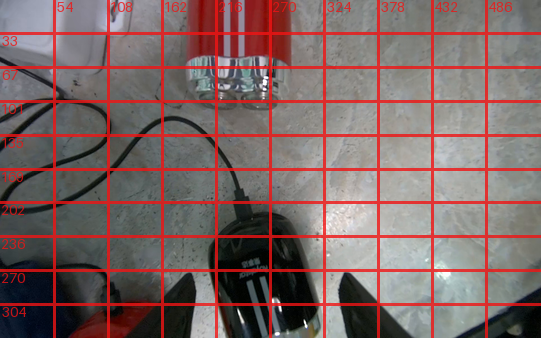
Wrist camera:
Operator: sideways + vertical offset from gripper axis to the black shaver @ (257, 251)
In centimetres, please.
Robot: 0.5 cm to the left, then 1.3 cm up
